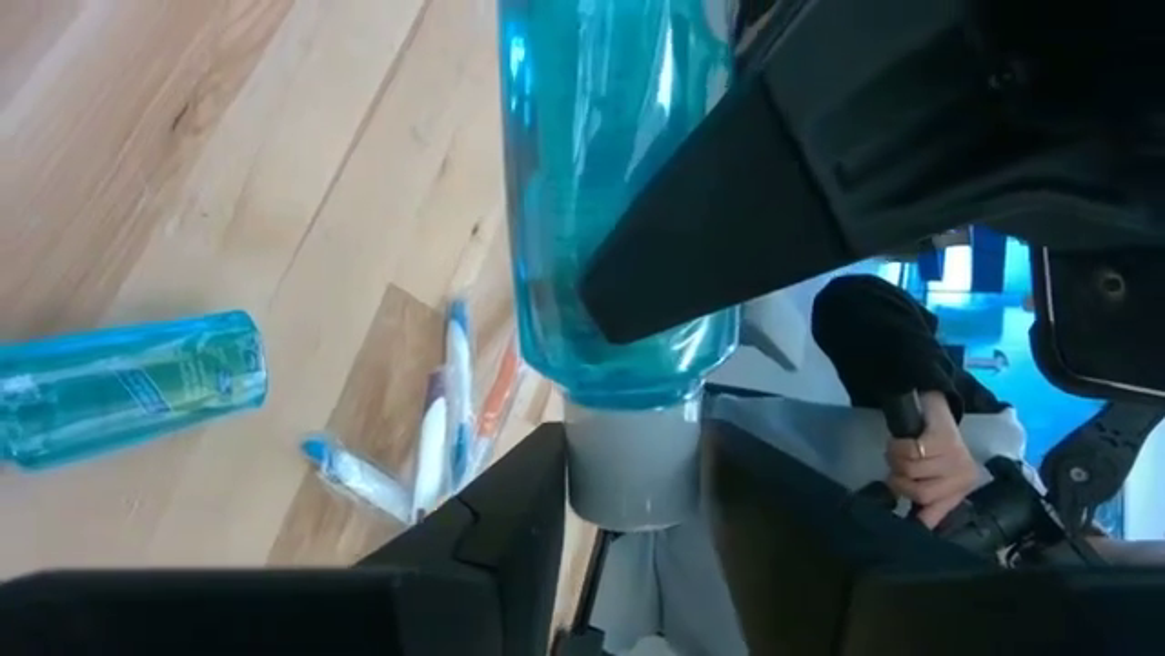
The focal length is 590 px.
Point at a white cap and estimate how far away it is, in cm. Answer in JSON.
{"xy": [632, 447], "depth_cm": 9.6}
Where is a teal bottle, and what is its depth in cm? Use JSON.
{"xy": [102, 389], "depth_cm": 16.3}
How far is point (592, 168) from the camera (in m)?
0.09
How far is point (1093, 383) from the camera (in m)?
0.13
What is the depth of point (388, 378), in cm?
26.6
